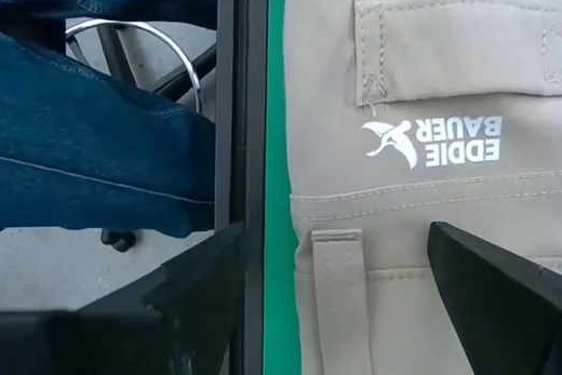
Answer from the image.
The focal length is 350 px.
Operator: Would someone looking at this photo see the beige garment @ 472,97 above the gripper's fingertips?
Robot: Yes
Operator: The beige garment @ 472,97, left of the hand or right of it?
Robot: Right
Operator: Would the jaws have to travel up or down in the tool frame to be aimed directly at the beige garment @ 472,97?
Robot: Up
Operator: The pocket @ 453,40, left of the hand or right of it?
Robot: Right
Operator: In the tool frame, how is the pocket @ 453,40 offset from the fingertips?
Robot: Right: 1.4 inches, up: 2.3 inches and forward: 0.9 inches
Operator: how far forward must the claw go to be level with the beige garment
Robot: Approx. 0.7 inches
